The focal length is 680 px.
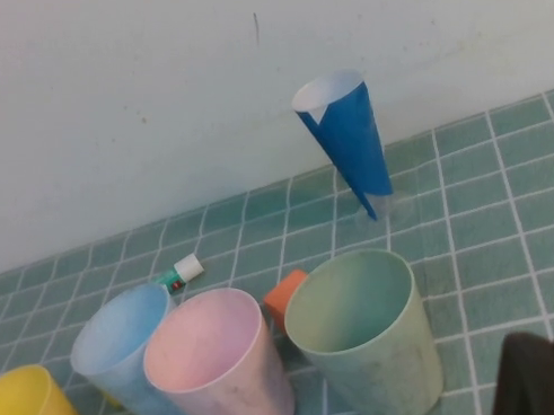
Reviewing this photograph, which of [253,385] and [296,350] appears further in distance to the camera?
[296,350]

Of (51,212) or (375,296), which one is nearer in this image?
(375,296)

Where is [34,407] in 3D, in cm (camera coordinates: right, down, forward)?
(-15.8, 13.0, 44.8)

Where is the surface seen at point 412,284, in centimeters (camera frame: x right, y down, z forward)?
(7.2, 4.1, 36.3)

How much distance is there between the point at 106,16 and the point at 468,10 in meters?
0.30

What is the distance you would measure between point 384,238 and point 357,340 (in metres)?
0.12

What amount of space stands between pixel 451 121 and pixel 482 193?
0.11 m

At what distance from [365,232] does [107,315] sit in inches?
8.06

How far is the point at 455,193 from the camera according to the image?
0.53 m

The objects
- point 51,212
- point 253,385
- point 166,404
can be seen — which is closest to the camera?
point 253,385

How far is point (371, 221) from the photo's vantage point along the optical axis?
0.55 m

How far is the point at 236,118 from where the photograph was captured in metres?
0.62

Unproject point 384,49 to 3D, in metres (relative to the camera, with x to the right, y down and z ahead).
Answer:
(0.089, -0.132, 0.565)

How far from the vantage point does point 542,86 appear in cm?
57.4

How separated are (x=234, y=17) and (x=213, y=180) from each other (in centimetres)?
17.1

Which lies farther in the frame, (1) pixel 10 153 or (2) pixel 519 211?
(1) pixel 10 153

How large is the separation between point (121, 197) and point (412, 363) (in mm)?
410

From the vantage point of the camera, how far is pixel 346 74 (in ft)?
1.63

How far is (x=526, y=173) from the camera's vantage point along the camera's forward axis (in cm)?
51.0

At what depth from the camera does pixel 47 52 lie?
59.8 cm

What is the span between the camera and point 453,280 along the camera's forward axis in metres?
0.46

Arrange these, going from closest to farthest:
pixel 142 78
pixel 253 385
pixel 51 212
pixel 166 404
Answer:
1. pixel 253 385
2. pixel 166 404
3. pixel 142 78
4. pixel 51 212

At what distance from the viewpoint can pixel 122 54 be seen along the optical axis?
1.939ft
